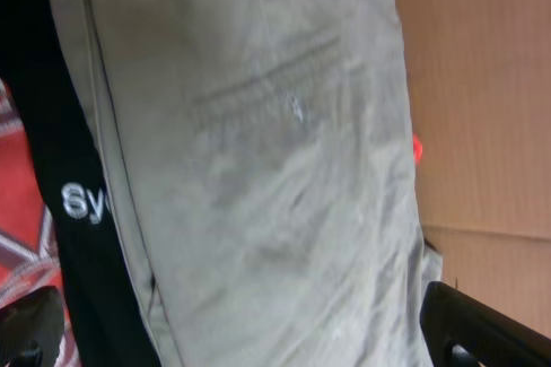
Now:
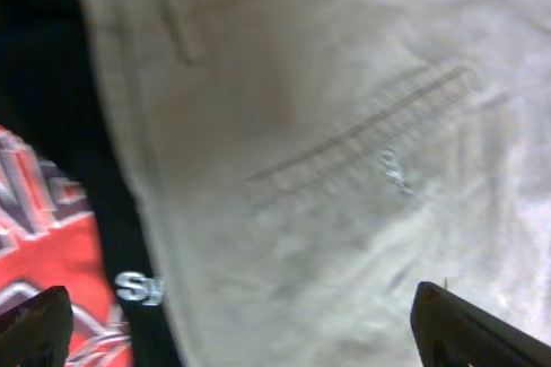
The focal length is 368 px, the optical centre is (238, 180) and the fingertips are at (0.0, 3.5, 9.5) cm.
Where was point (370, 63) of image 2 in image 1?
[281, 19]
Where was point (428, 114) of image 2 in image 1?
[318, 69]
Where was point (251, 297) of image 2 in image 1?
[195, 206]
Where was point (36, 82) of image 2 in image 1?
out of view
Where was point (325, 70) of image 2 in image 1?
[249, 17]
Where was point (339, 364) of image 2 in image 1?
[260, 266]
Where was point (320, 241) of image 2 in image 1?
[246, 161]
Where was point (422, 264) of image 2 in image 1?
[315, 188]
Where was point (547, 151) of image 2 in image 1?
[386, 111]
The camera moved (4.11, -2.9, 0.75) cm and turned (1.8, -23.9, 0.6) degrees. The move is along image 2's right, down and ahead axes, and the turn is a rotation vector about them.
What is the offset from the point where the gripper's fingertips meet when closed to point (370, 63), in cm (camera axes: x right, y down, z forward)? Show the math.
Match in image 1: (281, 19)
Lens distortion: small
Corrected for the turn = (281, 19) rotated by (-1.8, 23.9, -0.6) degrees = (451, 8)
Disparity in x = 451 - 370 = 81 px
Pixels from centre = 451 - 238 = 213 px
Depth = (focal length * move right - pixels from centre * move ahead) / disparity = (368 * 4.11 - 213 * 0.75) / 81 = (1512.48 - 159.75) / 81 = 1352.73 / 81 = 16.7 cm
Right of the camera = (x - centre x) * depth / focal length = (370 - 238) * 16.7 / 368 = 6.0 cm
Down from the camera = (y - centre y) * depth / focal length = (63 - 180) * 16.7 / 368 = -5.3 cm
Offset = (right, down, depth) - fingertips = (6.0, -5.3, 16.7) - (0.0, 3.5, 9.5) = (6.0, -8.8, 7.2) cm
Between the fingers? no
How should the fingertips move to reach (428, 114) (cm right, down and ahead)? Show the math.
Match in image 1: (318, 69)
Lens distortion: small
Corrected for the turn = (318, 69) rotated by (-1.8, 23.9, -0.6) degrees = (503, 58)
Disparity in x = 503 - 428 = 75 px
Pixels from centre = 503 - 238 = 265 px
Depth = (focal length * move right - pixels from centre * move ahead) / disparity = (368 * 4.11 - 265 * 0.75) / 75 = (1512.48 - 198.75) / 75 = 1313.73 / 75 = 17.5 cm
Right of the camera = (x - centre x) * depth / focal length = (428 - 238) * 17.5 / 368 = 9.0 cm
Down from the camera = (y - centre y) * depth / focal length = (114 - 180) * 17.5 / 368 = -3.1 cm
Offset = (right, down, depth) - fingertips = (9.0, -3.1, 17.5) - (0.0, 3.5, 9.5) = (9.0, -6.6, 8.0) cm
Between the fingers? no
